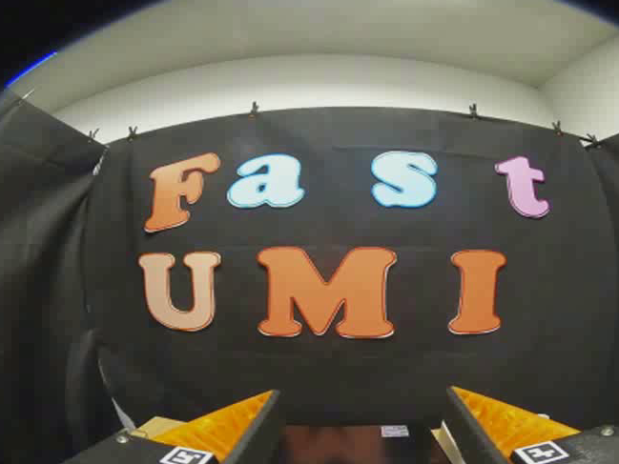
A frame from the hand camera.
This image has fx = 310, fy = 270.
Of point x=515, y=86 and point x=570, y=324, the camera is farther from point x=515, y=86.
Point x=347, y=203 sits deeper in the scene than the black booth wall located at x=355, y=371, by 0.11 m.
In camera coordinates, point x=408, y=265 has a depth of 0.79 m.
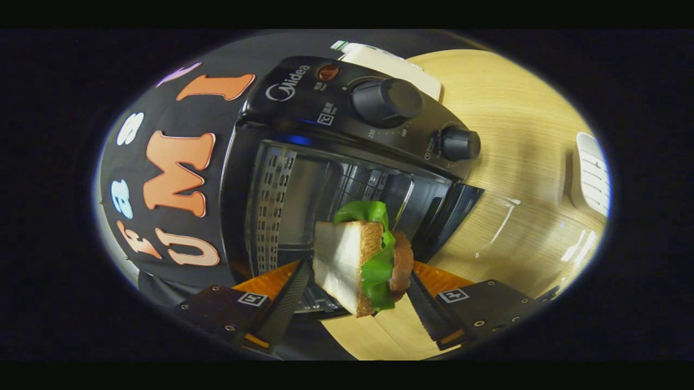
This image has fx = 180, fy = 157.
Of point x=418, y=294 and point x=271, y=88, the camera is farther from point x=418, y=294.
In camera coordinates, the small reddish indicator lamp located at x=328, y=71 has a depth of 0.07 m.
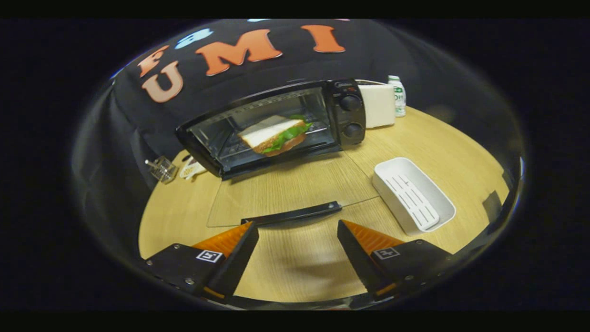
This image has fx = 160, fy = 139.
Of the black toaster oven located at x=273, y=124 and point x=304, y=232, the camera is farther from the black toaster oven located at x=273, y=124.
In camera coordinates, the pale wooden desk located at x=416, y=136 has a depth of 0.31 m.
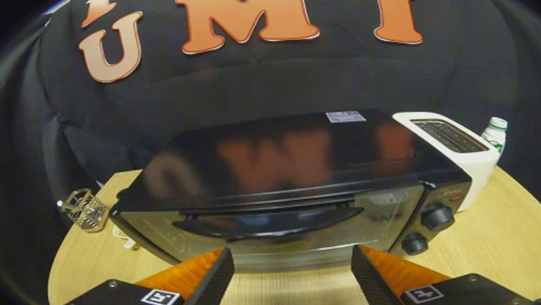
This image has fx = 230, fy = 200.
Of point x=471, y=212 and the dark curved handle located at x=271, y=219, the camera is farther from point x=471, y=212.
In camera coordinates, the black toaster oven located at x=285, y=184 has a depth of 0.20 m.
